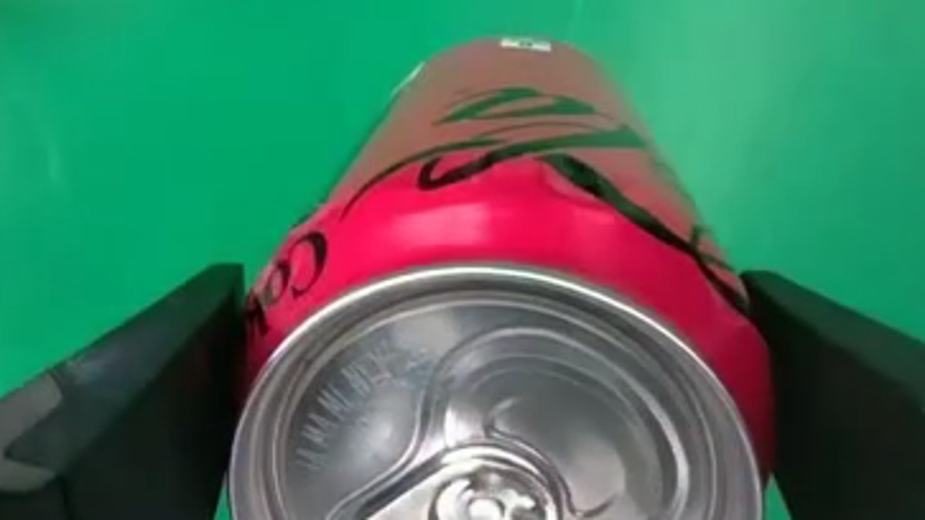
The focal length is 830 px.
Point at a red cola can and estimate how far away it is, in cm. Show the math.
Pixel: (503, 437)
Edges: (248, 325), (750, 325)
Apparent span = 750 - 248 = 502 px
True span ≈ 5.0 cm
Distance from the camera = focal length × true span / apparent span = 830 × 5.0 / 502 = 8.3 cm
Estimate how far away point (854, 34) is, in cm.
27.3
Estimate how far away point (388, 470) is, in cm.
8.0
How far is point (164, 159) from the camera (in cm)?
29.6
